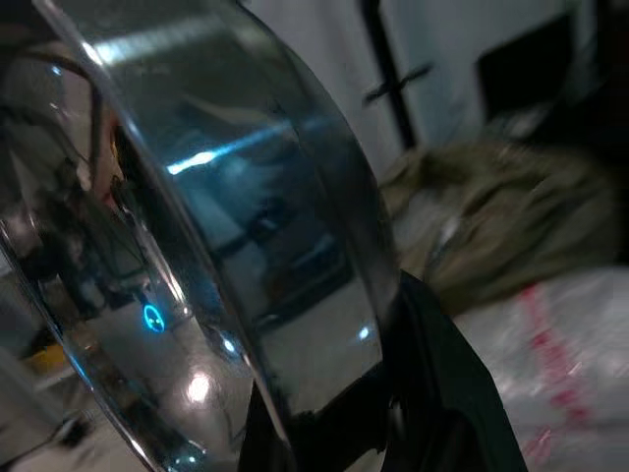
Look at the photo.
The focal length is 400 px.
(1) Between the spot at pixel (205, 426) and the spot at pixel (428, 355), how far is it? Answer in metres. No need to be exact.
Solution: about 0.14 m
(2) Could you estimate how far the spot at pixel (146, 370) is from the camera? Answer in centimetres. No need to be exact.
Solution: about 19 cm
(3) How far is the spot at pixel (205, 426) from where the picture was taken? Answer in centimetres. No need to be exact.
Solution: about 18 cm
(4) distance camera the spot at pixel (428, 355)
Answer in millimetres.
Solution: about 67 mm
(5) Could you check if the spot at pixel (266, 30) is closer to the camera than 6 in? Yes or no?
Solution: yes
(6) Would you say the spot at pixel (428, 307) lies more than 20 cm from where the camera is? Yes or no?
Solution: no
